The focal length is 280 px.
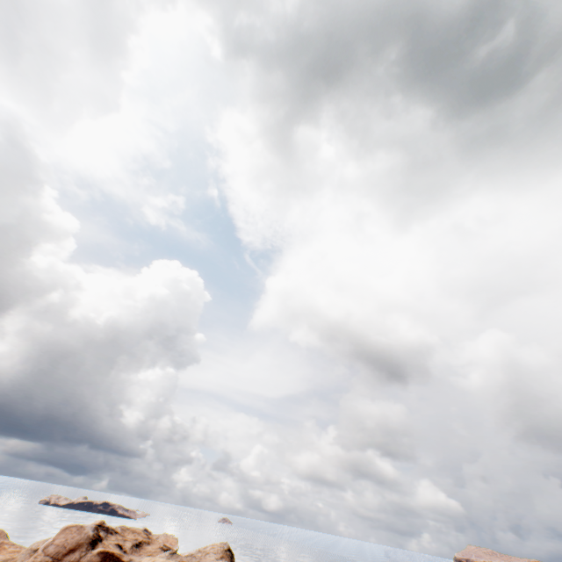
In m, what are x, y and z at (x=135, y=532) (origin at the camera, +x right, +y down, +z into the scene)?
(-26.33, 45.58, 50.91)

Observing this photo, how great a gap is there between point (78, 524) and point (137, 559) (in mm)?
9161

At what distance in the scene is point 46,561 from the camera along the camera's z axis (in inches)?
1298

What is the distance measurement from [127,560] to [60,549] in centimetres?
849

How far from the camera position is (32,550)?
3503 cm

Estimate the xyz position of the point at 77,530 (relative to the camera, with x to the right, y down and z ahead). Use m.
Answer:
(-26.00, 31.95, 35.94)

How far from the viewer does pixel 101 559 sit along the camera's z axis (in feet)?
109

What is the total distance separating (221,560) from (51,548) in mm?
20748

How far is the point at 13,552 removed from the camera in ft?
125

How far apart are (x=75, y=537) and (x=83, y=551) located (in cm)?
249

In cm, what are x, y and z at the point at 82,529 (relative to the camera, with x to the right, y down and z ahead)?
(-2550, 3195, 3619)

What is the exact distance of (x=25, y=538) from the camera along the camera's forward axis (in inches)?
2854

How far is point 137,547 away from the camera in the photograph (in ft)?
153

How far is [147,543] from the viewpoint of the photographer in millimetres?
49094

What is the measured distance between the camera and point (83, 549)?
34.1 metres

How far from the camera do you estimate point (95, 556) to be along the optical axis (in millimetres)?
33469
